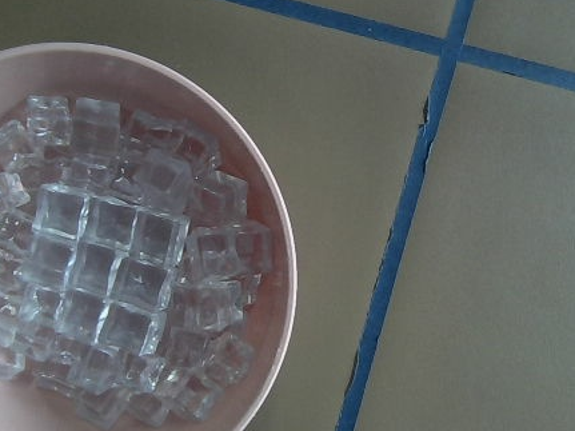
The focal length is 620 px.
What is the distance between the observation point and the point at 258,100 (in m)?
0.36

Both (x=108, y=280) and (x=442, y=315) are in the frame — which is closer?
(x=108, y=280)

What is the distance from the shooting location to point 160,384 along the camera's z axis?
1.026 feet

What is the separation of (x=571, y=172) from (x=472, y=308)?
0.310 ft

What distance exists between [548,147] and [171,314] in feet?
0.74

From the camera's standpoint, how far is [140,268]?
30.8 cm

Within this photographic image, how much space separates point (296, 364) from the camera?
352 mm

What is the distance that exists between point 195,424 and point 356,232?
0.14 metres

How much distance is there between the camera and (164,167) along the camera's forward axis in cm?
31.1

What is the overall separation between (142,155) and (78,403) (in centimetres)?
13.5

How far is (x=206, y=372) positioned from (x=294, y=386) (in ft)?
0.21

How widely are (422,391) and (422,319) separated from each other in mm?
41

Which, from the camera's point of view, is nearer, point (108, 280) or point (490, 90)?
point (108, 280)

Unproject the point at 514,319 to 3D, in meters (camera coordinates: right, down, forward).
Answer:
(0.129, 0.059, 0.343)

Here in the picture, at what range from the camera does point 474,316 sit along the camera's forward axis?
34.5 cm

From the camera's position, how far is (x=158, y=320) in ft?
1.01

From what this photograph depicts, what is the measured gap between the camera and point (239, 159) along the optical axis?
11.72 inches

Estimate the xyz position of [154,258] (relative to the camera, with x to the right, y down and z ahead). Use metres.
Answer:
(-0.066, 0.021, 0.308)

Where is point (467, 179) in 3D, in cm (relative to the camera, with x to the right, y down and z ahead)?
(10.2, -2.0, 34.7)

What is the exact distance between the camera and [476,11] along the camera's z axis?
34.9 centimetres
